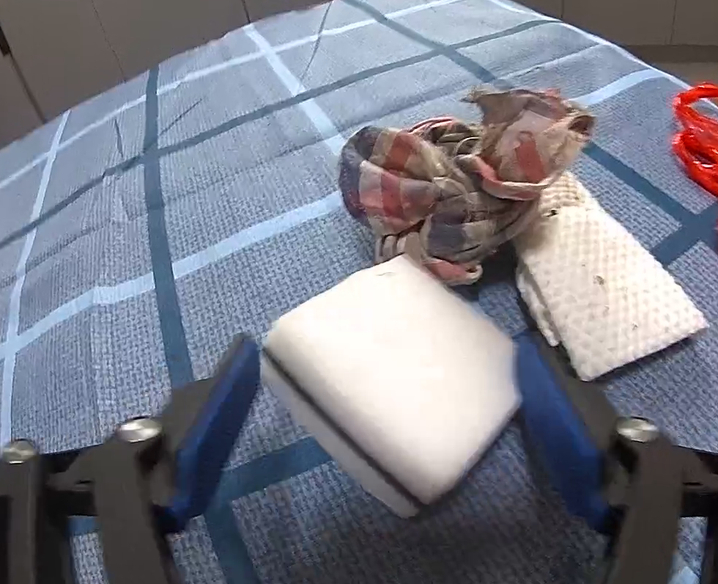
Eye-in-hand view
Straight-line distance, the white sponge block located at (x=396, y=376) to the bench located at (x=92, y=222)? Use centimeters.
20.8
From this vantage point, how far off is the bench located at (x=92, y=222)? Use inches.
8.9
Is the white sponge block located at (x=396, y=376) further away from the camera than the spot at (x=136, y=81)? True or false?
False
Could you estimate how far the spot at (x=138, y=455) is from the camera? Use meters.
0.071
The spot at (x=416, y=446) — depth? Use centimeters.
10.0
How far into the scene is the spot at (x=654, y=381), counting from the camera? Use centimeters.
12.0
